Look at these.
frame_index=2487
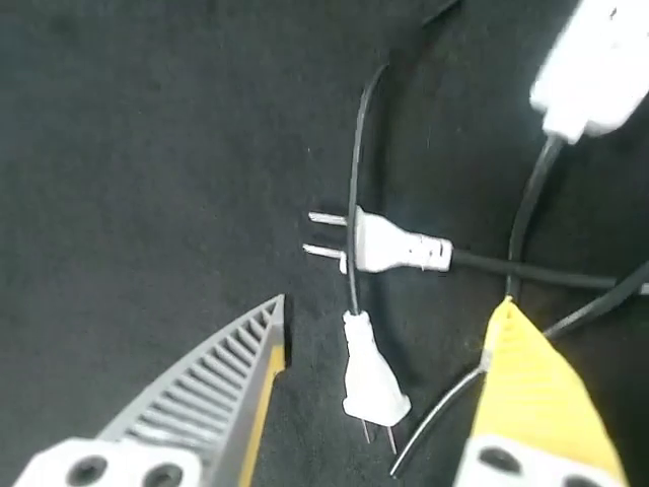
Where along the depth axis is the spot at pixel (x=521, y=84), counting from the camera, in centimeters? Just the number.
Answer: 16.1
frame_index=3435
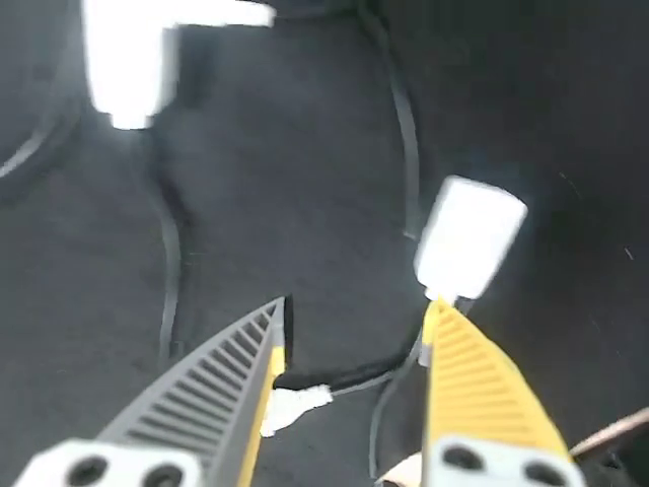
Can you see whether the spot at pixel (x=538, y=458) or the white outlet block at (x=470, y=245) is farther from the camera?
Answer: white outlet block at (x=470, y=245)
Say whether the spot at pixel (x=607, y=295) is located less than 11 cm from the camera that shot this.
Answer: no
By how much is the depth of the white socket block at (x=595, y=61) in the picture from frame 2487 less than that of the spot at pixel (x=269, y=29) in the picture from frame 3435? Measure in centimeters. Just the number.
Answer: 4.7
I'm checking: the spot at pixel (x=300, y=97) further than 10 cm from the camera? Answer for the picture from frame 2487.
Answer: yes
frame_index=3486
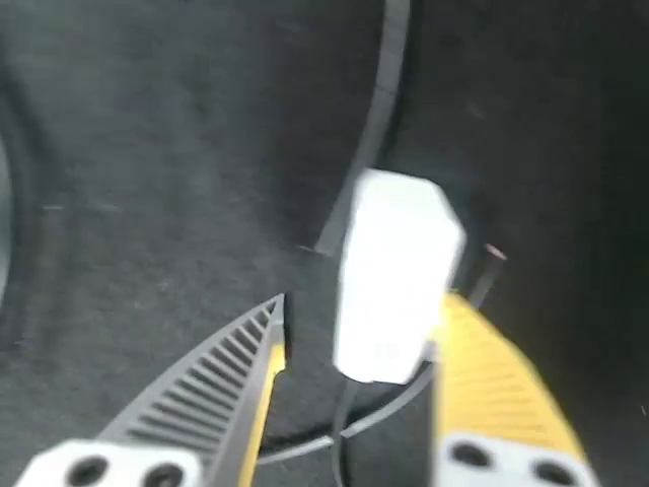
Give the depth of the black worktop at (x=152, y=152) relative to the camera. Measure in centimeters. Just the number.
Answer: 12.5
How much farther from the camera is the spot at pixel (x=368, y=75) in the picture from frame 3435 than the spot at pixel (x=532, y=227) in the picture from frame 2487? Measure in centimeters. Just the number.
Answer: 2.7
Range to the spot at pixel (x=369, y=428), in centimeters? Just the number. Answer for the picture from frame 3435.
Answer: 26.0
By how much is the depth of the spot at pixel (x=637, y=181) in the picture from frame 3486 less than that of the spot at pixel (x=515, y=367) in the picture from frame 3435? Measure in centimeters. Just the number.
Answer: 11.4
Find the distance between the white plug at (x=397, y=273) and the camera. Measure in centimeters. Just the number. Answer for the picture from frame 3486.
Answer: 11.1
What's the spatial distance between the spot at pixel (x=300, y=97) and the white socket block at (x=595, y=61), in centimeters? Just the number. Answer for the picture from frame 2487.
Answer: 9.7
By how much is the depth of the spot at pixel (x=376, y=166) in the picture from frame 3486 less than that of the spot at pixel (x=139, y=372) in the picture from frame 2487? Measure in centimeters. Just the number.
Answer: 7.0
